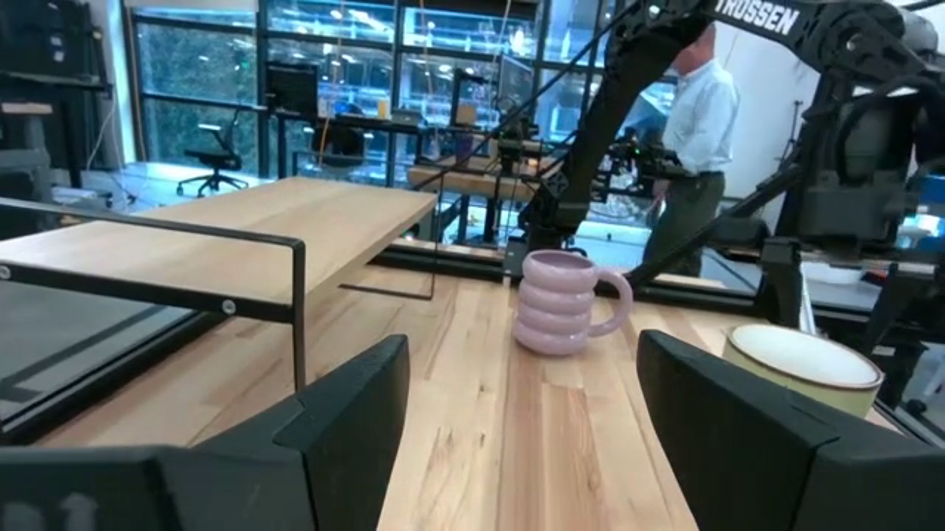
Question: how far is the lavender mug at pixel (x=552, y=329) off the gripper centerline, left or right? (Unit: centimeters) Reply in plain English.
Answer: Roughly 7.3 cm to the right for the lavender mug at pixel (x=552, y=329).

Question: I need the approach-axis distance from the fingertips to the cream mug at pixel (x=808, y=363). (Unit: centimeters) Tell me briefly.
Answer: Looks like 18.6 cm.

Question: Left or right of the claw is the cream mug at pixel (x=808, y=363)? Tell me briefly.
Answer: Going by the photo, right.

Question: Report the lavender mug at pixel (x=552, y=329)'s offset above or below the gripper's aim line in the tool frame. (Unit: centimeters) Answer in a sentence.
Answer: The gripper's vertical error to the lavender mug at pixel (x=552, y=329), expressed in its own frame, is 18.9 cm down.

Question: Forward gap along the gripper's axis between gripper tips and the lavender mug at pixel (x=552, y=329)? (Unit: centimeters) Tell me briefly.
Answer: About 38.4 cm.

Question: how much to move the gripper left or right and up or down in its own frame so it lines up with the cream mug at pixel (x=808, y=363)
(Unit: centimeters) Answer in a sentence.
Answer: In the tool frame, pointing the fingers straight at the cream mug at pixel (x=808, y=363) calls for a shift of 21.4 cm to the right and 11.4 cm down.

